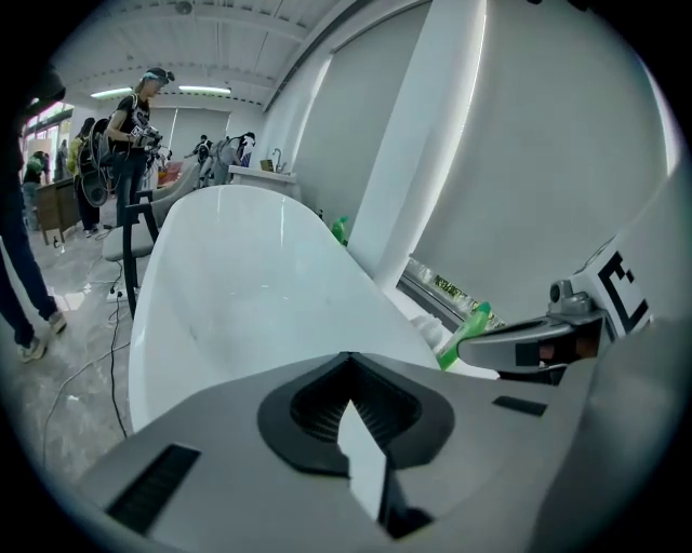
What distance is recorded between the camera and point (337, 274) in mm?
635

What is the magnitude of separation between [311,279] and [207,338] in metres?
0.51

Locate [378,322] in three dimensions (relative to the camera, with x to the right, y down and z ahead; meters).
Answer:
(0.096, 0.143, 0.464)

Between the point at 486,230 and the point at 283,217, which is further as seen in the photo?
the point at 283,217

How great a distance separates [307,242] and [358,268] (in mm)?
345

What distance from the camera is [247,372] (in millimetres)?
508

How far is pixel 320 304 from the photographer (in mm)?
718

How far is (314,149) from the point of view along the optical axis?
1238 millimetres

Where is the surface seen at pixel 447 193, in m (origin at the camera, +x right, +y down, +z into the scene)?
(0.372, -0.297, 0.512)

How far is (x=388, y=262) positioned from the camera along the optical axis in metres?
0.61

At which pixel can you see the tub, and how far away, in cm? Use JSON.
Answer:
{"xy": [249, 281], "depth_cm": 79.5}

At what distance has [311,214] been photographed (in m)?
0.86

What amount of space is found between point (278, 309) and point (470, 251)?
0.89 m

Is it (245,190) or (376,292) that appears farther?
(245,190)

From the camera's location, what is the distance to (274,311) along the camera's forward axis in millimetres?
794

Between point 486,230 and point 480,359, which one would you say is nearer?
point 480,359

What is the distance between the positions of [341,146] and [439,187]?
80.6cm

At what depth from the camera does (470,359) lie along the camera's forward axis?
119 mm
